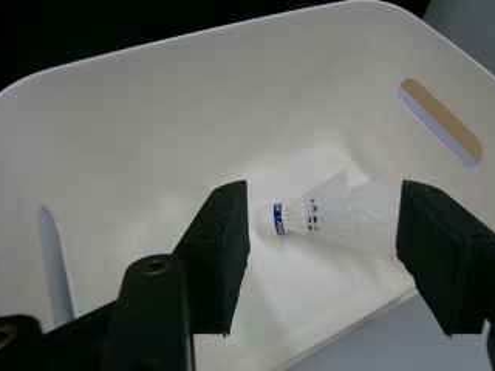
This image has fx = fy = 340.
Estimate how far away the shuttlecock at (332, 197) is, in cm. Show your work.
True size: about 5.4 cm
Edge pixels: (325, 241), (336, 174)
Size in pixels = sqrt((336 - 325)^2 + (241 - 174)^2) = 68 px
Depth = focal length * true size / size in pixels = 340 * 5.4 / 68 = 27.0 cm
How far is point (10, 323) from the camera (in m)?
0.057
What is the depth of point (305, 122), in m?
0.310
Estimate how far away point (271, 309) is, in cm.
25.0
